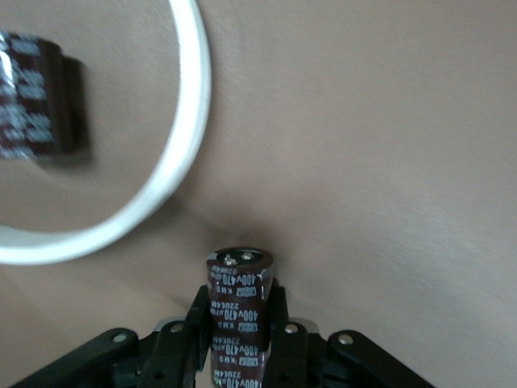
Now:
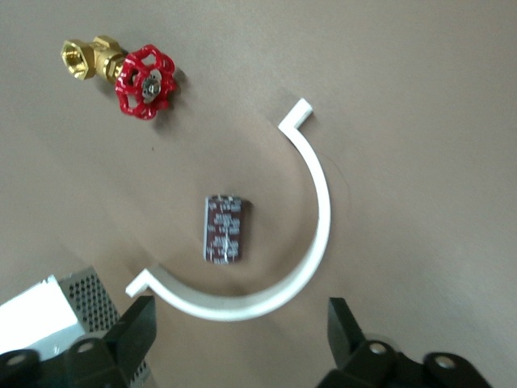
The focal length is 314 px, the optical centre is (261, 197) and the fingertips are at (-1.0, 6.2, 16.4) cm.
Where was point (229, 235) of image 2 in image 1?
[22, 100]
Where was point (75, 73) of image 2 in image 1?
out of view
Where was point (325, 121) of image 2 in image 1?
out of view
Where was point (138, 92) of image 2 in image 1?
out of view
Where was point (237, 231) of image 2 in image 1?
[39, 95]
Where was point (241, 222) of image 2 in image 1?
[57, 87]
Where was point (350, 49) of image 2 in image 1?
out of view
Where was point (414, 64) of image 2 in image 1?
out of view
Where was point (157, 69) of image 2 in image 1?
out of view
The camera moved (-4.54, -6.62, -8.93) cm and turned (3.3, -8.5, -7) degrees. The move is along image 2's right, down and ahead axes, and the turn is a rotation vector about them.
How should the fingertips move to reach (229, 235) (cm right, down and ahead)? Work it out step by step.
Same point in image 1: (22, 100)
Lens distortion: small
Without the rotation = (22, 100) rotated by (-3.3, 8.5, 7) degrees = (102, 105)
Shift in y = 105 − 235 = -130 px
Pixels from centre = 105 − 197 = -92 px
Depth = (focal length × move down − pixels from centre × move ahead) ÷ shift = (314 × (-6.62) − (-92) × (-8.93)) ÷ (-130) = (-2078.68 − 821.56) ÷ (-130) = -2900.24 ÷ (-130) = 22.3 cm
Right of the camera = (x − centre x) × depth ÷ focal length = (229 − 261) × 22.3 ÷ 314 = -2.3 cm
Down from the camera = (y − centre y) × depth ÷ focal length = (235 − 197) × 22.3 ÷ 314 = 2.7 cm
Offset = (right, down, depth) − fingertips = (-2.3, 2.7, 22.3) − (-1.0, 6.2, 16.4) = (-1.3, -3.5, 5.9) cm
Between the fingers? no
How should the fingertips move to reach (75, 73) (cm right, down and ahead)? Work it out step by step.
Same point in image 1: out of view, so can't triangulate
Estimated depth ≈ 22.6 cm
Right of the camera = (x − centre x) × depth ÷ focal length = (75 − 261) × 22.6 ÷ 314 = -13.4 cm
Down from the camera = (y − centre y) × depth ÷ focal length = (73 − 197) × 22.6 ÷ 314 = -8.9 cm
Offset = (right, down, depth) − fingertips = (-13.4, -8.9, 22.6) − (-1.0, 6.2, 16.4) = (-12.4, -15.1, 6.2) cm
Between the fingers? no
